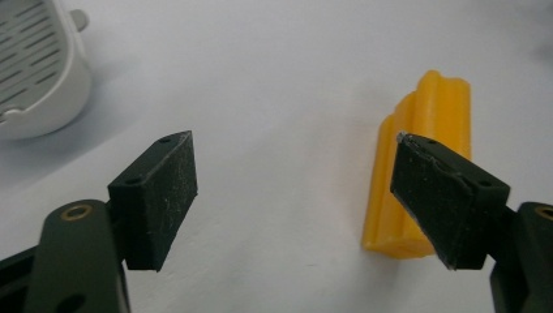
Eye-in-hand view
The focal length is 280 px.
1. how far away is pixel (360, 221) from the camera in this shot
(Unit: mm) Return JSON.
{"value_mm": 201}
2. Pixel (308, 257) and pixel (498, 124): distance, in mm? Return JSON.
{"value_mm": 215}
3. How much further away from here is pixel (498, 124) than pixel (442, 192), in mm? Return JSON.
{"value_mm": 173}
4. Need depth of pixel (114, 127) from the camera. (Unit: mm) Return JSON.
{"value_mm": 212}
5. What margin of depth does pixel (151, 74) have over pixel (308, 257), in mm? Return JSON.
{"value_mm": 49}
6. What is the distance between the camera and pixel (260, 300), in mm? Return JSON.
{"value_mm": 173}
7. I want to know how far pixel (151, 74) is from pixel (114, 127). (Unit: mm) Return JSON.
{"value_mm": 55}
